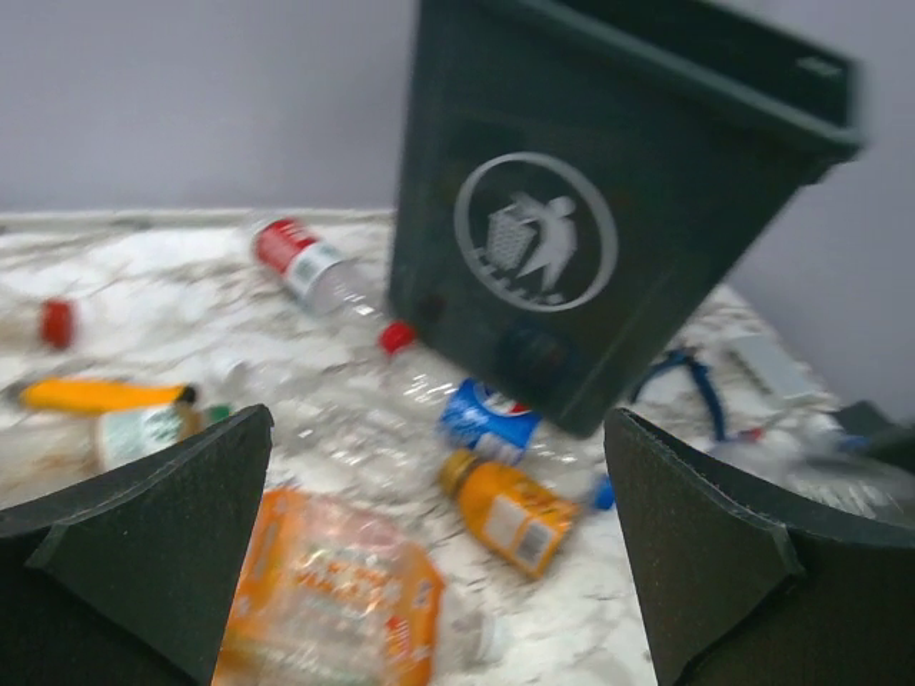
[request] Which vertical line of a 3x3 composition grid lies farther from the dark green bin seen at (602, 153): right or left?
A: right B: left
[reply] B
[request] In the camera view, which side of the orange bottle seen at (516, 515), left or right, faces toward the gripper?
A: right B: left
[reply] B
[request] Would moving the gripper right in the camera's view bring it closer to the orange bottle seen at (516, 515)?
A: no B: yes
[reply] B
